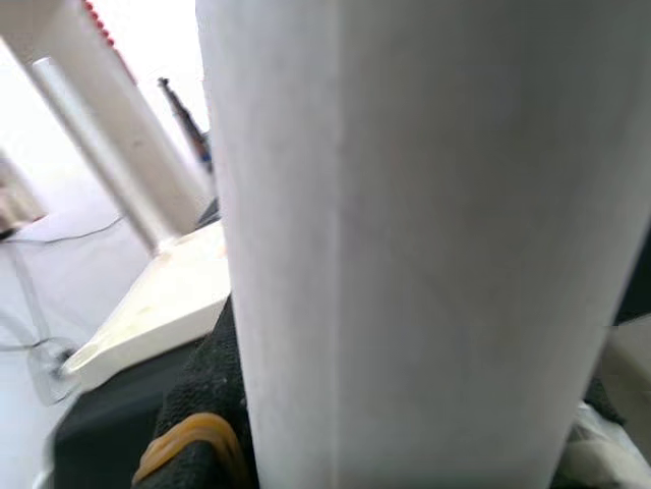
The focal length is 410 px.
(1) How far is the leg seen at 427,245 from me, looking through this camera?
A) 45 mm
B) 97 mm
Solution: A
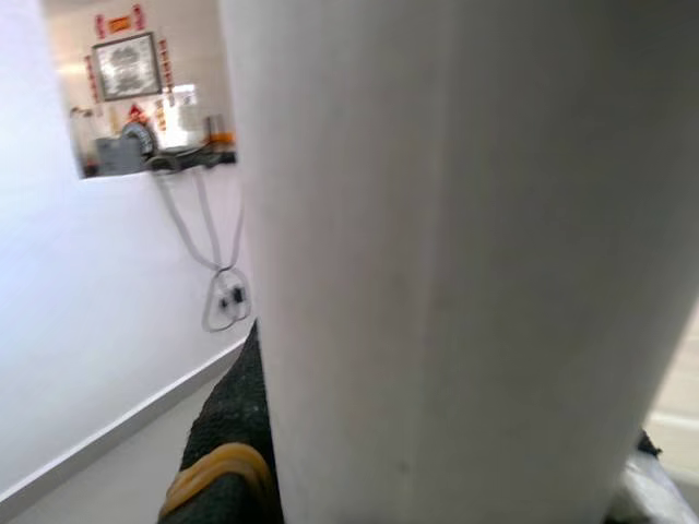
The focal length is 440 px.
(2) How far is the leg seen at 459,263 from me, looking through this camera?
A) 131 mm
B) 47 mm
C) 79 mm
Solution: B
